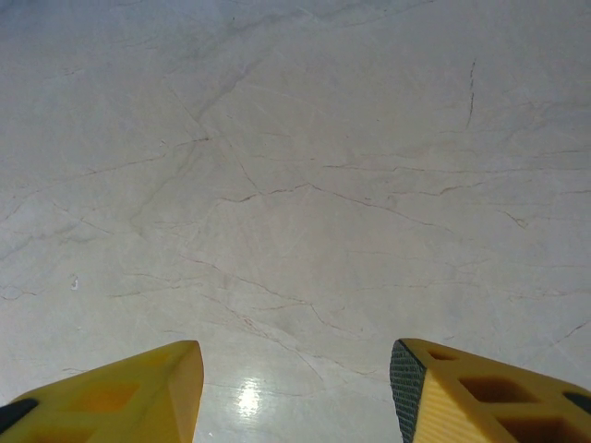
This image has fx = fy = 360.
- What depth would a depth sensor at the camera report for pixel (428, 326)?
- Roughly 9.8 inches.
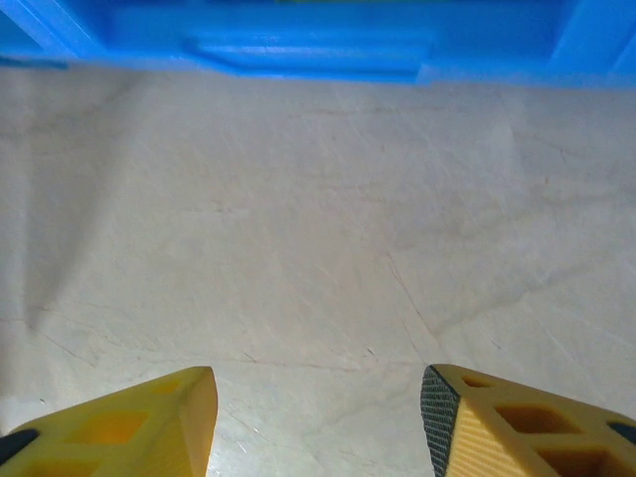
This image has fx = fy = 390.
- What depth would a depth sensor at the camera report for pixel (97, 17)?
- Roughly 4.7 inches.
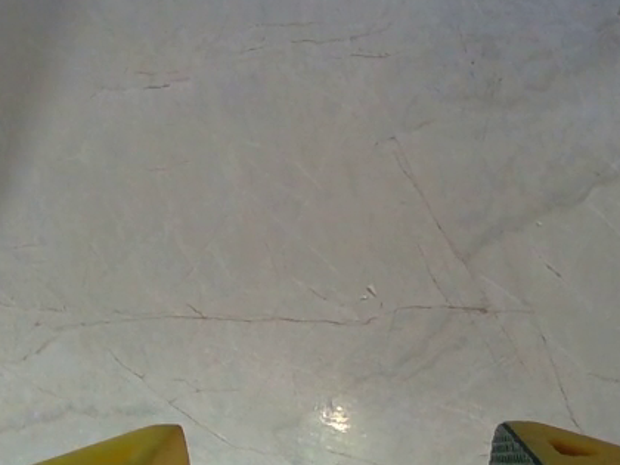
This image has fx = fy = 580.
- What depth would a depth sensor at the camera report for pixel (309, 387)?
- Roughly 7.8 inches.
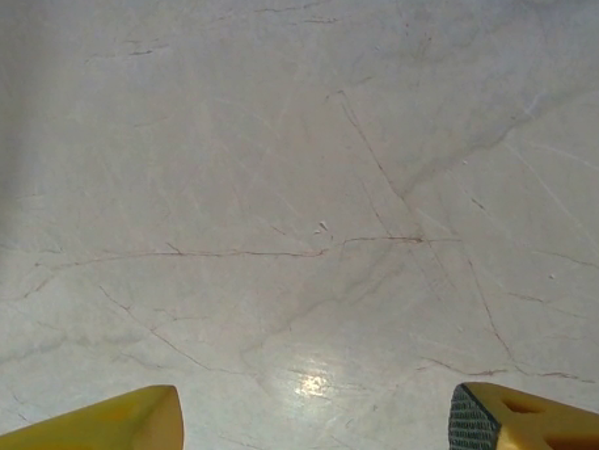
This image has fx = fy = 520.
- What depth would a depth sensor at the camera report for pixel (113, 221)?
- Roughly 8.6 inches.
